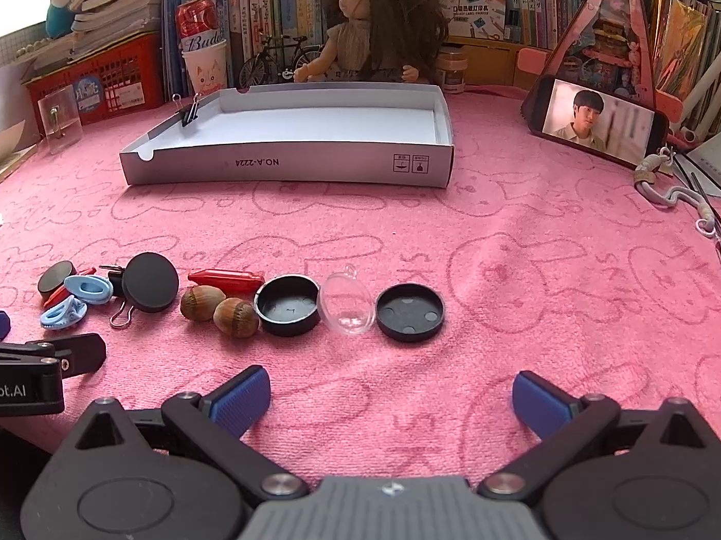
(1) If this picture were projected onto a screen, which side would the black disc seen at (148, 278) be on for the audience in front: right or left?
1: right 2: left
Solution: 2: left
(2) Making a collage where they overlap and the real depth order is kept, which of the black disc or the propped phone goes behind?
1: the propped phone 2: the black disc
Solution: 1: the propped phone
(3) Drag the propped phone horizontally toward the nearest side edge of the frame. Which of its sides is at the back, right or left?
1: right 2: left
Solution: 2: left
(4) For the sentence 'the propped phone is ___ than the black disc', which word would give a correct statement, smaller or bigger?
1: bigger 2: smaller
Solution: 1: bigger
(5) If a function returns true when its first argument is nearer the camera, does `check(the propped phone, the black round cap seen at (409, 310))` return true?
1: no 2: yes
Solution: 1: no
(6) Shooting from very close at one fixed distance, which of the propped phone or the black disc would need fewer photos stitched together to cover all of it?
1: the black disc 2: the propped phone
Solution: 1: the black disc
